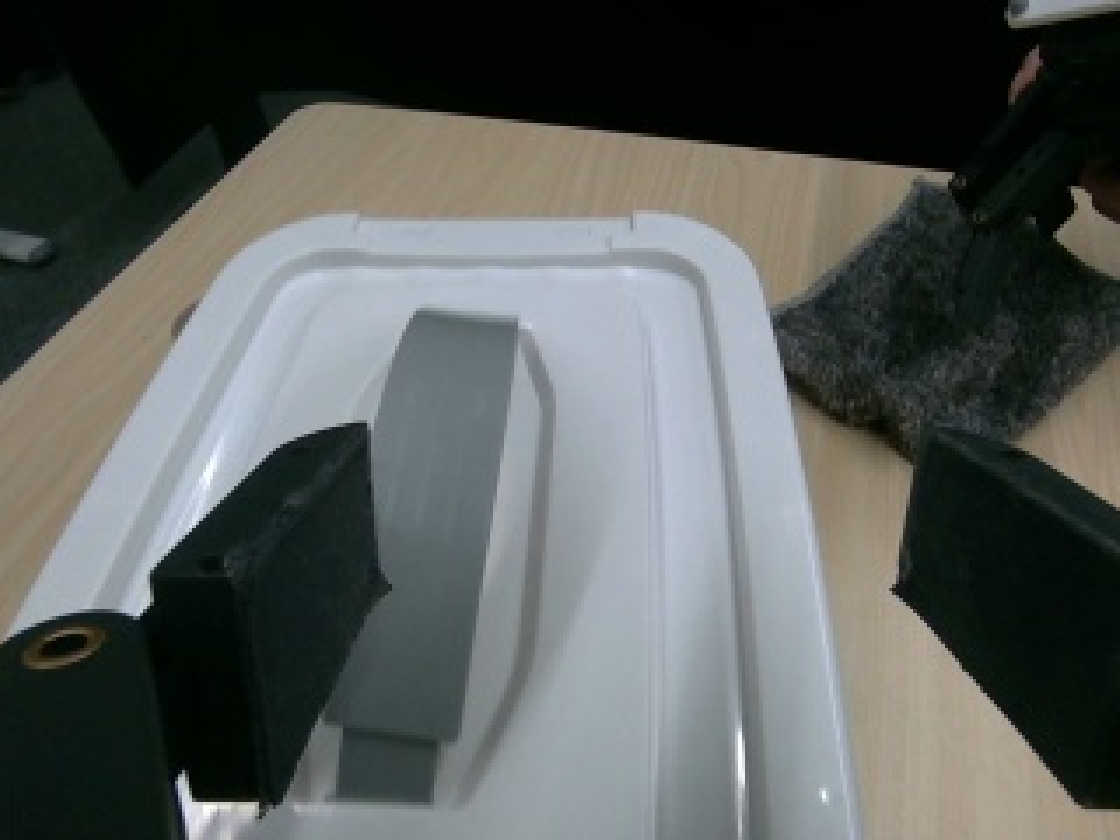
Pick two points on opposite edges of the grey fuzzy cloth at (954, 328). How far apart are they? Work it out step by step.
Real size ≈ 12.7 cm
Endpoints: (872, 239), (1038, 419)
Apparent size = √((1038 - 872)² + (419 - 239)²) = 245 px
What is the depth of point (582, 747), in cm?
14.0
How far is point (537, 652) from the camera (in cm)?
15.2
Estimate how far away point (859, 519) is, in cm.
32.5
